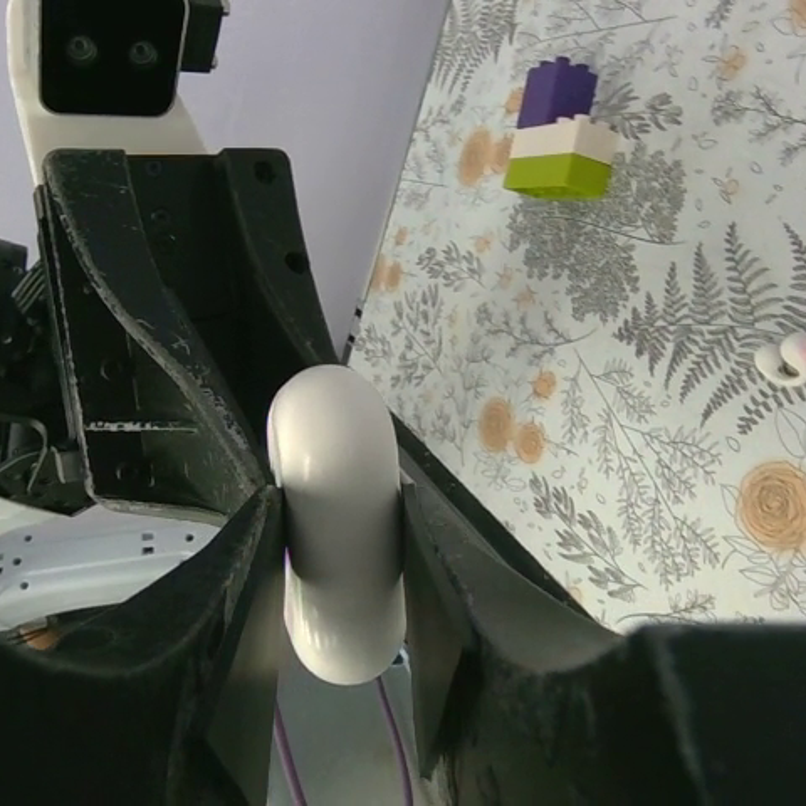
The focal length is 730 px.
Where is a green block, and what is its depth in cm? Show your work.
Location: (558, 175)
Edges: (506, 176), (610, 176)
Size in pixels = 610 - 506 = 104 px
True size ~ 6.6 cm
Depth = focal length * true size / size in pixels = 730 * 6.6 / 104 = 46.3 cm
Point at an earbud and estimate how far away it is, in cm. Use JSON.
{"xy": [790, 361], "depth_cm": 31.4}
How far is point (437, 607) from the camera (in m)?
0.091
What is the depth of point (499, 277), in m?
0.533
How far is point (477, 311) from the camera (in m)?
0.553
